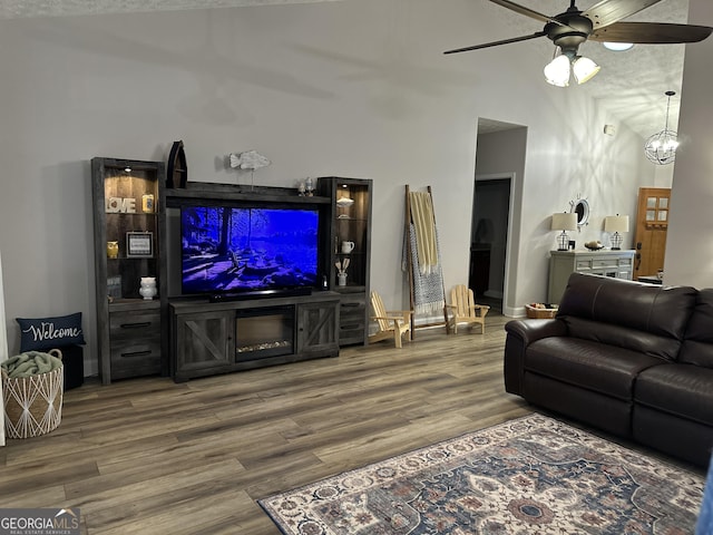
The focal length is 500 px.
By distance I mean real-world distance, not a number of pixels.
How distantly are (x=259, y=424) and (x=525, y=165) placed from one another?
5.43 metres

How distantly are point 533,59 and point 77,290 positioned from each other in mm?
6315

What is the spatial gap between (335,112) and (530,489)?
4078 mm

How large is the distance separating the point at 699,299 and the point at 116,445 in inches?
158

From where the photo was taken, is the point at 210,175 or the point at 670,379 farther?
the point at 210,175

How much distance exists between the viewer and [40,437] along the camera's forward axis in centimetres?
308

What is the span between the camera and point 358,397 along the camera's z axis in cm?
391

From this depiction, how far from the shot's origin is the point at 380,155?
18.8 ft

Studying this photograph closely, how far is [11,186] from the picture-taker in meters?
3.80

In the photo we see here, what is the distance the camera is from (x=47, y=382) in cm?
311

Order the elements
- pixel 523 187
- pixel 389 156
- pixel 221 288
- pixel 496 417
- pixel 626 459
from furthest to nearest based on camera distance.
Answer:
pixel 523 187
pixel 389 156
pixel 221 288
pixel 496 417
pixel 626 459

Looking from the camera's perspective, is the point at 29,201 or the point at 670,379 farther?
the point at 29,201

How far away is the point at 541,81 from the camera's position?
7.04m

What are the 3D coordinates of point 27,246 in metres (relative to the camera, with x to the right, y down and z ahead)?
(-2.59, -0.16, 3.91)

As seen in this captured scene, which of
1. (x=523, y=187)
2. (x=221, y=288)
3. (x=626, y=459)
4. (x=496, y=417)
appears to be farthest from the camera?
(x=523, y=187)

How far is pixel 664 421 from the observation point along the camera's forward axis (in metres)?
3.01

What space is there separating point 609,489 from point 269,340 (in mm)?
2976

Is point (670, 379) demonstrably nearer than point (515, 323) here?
Yes

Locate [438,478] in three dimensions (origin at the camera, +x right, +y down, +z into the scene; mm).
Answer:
(446, 1150, 2709)

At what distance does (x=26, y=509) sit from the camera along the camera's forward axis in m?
2.32

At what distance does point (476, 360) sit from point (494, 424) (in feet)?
5.23

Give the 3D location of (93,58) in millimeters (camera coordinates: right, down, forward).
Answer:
(-2126, -1685, 4012)

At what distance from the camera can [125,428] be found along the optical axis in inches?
127
